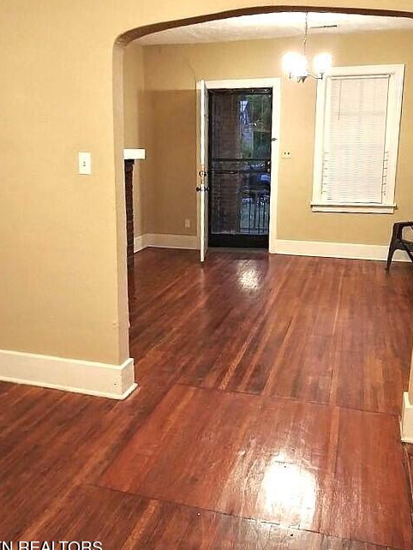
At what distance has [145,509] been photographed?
1.95m

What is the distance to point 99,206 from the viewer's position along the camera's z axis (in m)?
2.63

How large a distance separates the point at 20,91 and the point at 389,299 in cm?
354

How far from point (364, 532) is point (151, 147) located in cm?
596

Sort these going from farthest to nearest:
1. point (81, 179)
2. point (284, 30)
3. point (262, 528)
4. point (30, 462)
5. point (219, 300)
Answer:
point (284, 30) → point (219, 300) → point (81, 179) → point (30, 462) → point (262, 528)

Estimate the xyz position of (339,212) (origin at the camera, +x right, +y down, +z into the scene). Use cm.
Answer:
(164, -77, 643)

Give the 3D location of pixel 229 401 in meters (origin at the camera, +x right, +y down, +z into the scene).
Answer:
(0.12, 0.68, 2.81)

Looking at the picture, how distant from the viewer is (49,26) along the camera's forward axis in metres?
2.51

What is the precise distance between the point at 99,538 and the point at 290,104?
5.67 meters

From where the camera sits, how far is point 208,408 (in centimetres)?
274

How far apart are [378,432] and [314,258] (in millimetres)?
4142

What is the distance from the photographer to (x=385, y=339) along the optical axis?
147 inches

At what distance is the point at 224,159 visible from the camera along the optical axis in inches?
285

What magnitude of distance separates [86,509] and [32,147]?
1.75 metres

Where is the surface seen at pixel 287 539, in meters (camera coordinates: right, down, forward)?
(0.28, 0.91, 1.80)

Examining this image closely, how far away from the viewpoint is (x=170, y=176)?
706 cm

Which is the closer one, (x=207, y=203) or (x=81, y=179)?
(x=81, y=179)

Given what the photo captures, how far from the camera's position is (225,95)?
7013mm

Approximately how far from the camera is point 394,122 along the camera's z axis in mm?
6058

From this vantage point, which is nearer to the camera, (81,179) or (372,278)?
(81,179)

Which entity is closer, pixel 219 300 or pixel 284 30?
pixel 219 300

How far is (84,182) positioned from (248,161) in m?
4.82

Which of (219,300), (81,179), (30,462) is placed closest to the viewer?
(30,462)
